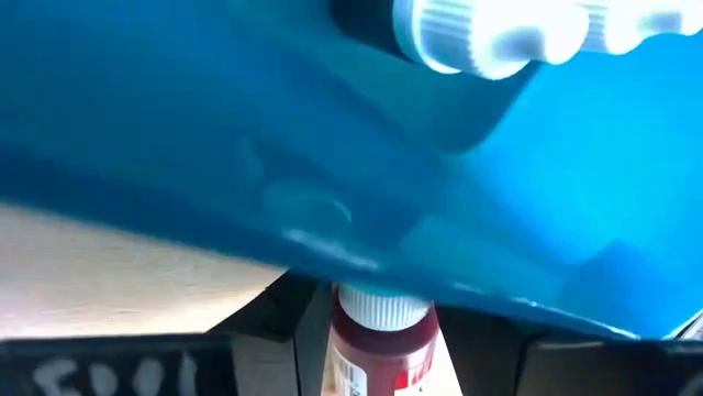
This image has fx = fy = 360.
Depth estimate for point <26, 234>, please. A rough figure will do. Its depth is about 73 millimeters.
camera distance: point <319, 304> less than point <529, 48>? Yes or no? no
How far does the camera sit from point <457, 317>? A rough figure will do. 86 millimeters, roughly.
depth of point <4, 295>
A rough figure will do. It's roughly 78 millimeters from the lens.
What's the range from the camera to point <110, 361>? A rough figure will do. Its depth is about 35 millimeters.
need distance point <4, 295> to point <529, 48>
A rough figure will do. My estimate is 114 millimeters.
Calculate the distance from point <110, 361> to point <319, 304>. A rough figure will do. The distance is about 46 millimeters.
